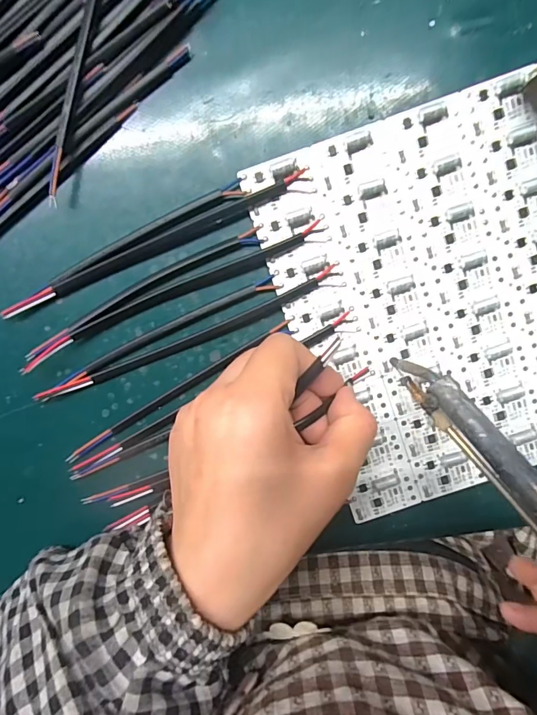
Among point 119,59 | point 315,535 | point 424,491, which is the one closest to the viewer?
point 315,535

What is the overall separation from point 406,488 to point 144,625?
0.500 feet

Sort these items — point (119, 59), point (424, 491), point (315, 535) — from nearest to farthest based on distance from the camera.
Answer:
point (315, 535)
point (119, 59)
point (424, 491)

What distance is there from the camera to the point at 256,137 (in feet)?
0.725

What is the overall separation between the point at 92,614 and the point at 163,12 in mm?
280

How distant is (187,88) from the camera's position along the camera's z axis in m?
0.218

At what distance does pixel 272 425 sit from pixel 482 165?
175 mm

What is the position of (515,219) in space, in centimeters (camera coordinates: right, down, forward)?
(13.1, -7.3, 22.5)

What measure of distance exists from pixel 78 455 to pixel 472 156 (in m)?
0.265

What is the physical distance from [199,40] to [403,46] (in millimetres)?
103

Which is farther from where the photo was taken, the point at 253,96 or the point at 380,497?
the point at 380,497

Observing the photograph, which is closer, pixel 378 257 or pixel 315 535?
pixel 315 535

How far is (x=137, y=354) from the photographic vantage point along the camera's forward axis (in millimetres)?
234

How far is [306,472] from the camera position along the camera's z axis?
17.8 centimetres

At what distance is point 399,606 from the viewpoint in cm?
27.4

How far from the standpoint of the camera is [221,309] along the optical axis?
231 millimetres

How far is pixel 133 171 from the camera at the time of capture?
22.2 centimetres

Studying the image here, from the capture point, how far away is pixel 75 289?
0.749 ft

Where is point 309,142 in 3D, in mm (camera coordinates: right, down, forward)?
(21, -112, 221)

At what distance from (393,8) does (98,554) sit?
11.99 inches

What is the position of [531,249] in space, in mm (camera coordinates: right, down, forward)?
(140, -58, 227)

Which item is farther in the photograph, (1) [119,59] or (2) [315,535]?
(1) [119,59]

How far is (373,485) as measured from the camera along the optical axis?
0.243 meters
